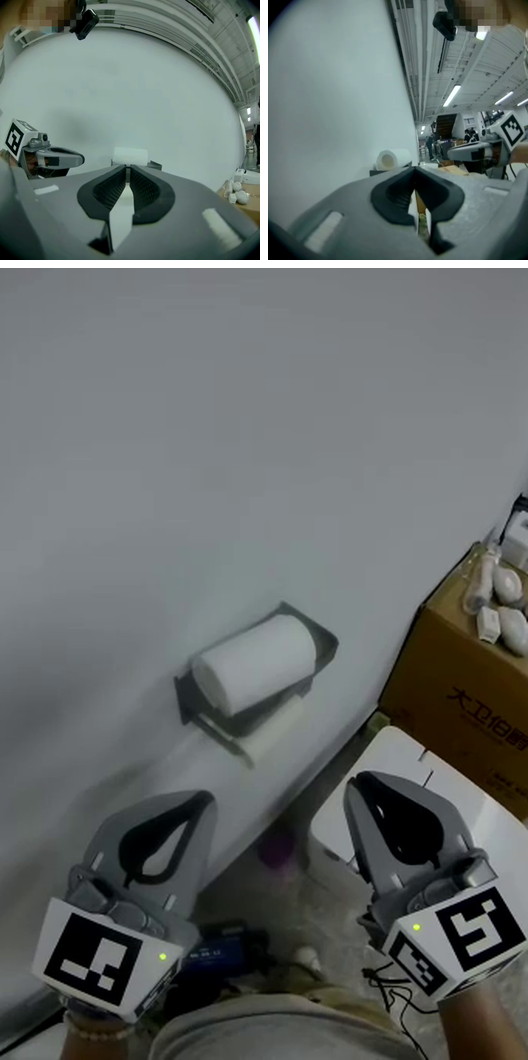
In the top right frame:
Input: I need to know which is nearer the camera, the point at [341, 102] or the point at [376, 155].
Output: The point at [341, 102].
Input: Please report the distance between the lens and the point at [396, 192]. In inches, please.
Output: 2.7 inches.
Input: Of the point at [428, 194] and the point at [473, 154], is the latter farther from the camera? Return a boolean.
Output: True
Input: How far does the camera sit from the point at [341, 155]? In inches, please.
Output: 4.2 inches.
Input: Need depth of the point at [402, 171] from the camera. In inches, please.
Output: 3.7 inches.
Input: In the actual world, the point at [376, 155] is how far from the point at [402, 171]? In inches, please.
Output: 5.6 inches.
